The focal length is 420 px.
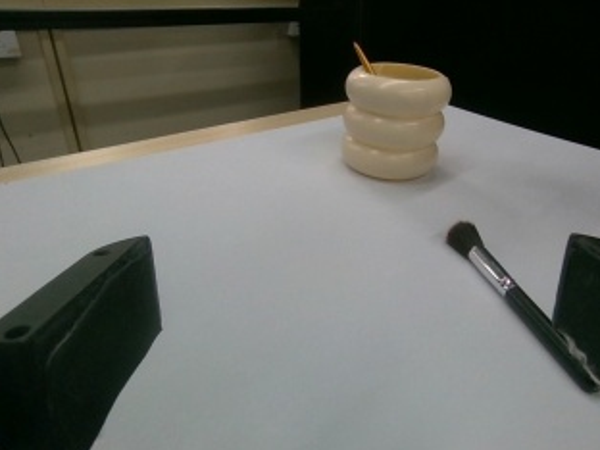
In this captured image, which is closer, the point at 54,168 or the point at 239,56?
the point at 54,168

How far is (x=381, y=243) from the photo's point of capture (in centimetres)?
32.5

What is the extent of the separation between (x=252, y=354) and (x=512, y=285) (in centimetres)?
17.3

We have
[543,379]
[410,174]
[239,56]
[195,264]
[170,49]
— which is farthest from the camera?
[239,56]

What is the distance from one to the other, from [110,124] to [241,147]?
3.954 feet

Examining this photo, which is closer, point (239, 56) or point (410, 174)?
point (410, 174)

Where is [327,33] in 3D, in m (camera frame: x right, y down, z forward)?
(0.094, -0.639, 1.384)

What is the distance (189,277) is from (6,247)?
13.9cm

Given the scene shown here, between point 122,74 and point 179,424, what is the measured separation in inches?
59.19

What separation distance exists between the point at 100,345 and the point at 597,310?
0.10 m

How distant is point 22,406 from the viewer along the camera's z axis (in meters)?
0.05

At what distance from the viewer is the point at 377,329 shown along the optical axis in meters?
0.25

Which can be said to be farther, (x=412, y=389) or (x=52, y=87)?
(x=52, y=87)

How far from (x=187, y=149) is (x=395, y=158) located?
23.2 centimetres

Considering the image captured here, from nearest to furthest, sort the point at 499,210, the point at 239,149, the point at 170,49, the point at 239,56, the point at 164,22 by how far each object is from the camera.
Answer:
the point at 499,210, the point at 239,149, the point at 164,22, the point at 170,49, the point at 239,56

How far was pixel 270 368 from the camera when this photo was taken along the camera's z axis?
221 millimetres

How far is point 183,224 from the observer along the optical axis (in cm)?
33.8

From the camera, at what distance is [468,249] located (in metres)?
0.31

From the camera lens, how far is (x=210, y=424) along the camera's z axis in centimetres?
19.3

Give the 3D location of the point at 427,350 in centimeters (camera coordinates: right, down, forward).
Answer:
(7.2, 7.1, 23.3)

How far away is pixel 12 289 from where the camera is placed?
26.5cm

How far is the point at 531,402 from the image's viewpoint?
206 mm

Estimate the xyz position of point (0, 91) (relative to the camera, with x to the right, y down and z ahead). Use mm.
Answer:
(-875, -392, 1239)
